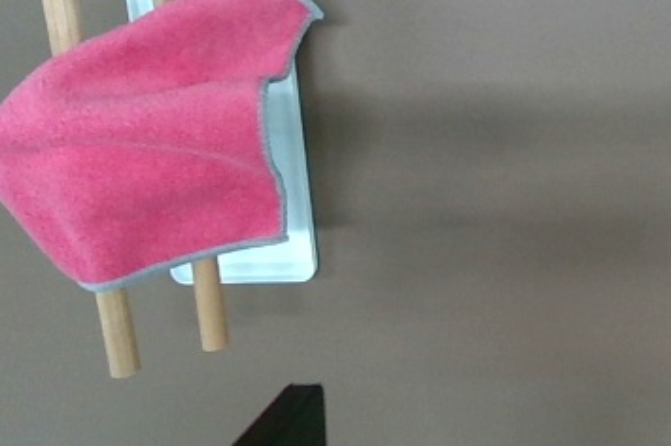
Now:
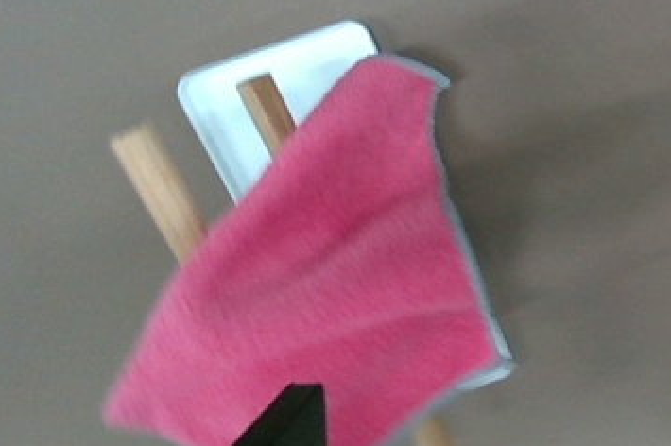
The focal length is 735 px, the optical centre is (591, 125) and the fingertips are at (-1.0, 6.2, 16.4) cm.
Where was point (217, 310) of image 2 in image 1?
[63, 96]
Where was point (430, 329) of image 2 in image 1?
[230, 185]
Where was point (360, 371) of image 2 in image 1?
[162, 194]
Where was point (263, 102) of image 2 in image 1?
out of view
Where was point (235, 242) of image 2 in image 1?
[96, 54]
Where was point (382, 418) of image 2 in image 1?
[169, 242]
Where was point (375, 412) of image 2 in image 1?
[164, 234]
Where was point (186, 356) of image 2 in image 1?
[27, 122]
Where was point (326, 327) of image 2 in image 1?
[139, 139]
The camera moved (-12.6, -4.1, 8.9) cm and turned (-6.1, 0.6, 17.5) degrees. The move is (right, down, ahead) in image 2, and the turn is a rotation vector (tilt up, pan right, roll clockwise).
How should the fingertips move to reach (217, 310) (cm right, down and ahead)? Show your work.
Match in image 1: (63, 96)
Lens distortion: small
Without the rotation = (63, 96) rotated by (6.1, -0.6, -17.5) degrees = (56, 181)
Parallax in x = 56 - 217 = -161 px
Pixels from centre = 56 - 591 = -535 px
Depth = (focal length × move right - pixels from centre × move ahead) / parallax = (735 × (-12.6) - (-535) × 8.9) / (-161) = (-9261 - (-4761.5)) / (-161) = -4499.5 / (-161) = 27.9 cm
Right of the camera ≈ -14.3 cm
Down from the camera ≈ 7.1 cm
From the fingertips = (right, down, depth) - fingertips = (-14.3, 7.1, 27.9) - (-1.0, 6.2, 16.4) = (-13.3, 0.9, 11.5) cm
Would closing now pinch that exact spot? no
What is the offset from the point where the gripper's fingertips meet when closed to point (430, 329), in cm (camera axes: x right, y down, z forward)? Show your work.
Match in image 1: (230, 185)
Lens distortion: small
Without the rotation = (230, 185) rotated by (6.1, -0.6, -17.5) degrees = (247, 214)
Parallax in x = 247 - 430 = -183 px
Pixels from centre = 247 - 591 = -344 px
Depth = (focal length × move right - pixels from centre × move ahead) / parallax = (735 × (-12.6) - (-344) × 8.9) / (-183) = (-9261 - (-3061.6)) / (-183) = -6199.4 / (-183) = 33.9 cm
Right of the camera = (x - centre x) × depth / focal length = (430 - 591) × 33.9 / 735 = -7.4 cm
Down from the camera = (y - centre y) × depth / focal length = (329 - 125) × 33.9 / 735 = 9.4 cm
From the fingertips = (right, down, depth) - fingertips = (-7.4, 9.4, 33.9) - (-1.0, 6.2, 16.4) = (-6.4, 3.2, 17.5) cm
Would closing now pinch that exact spot? no
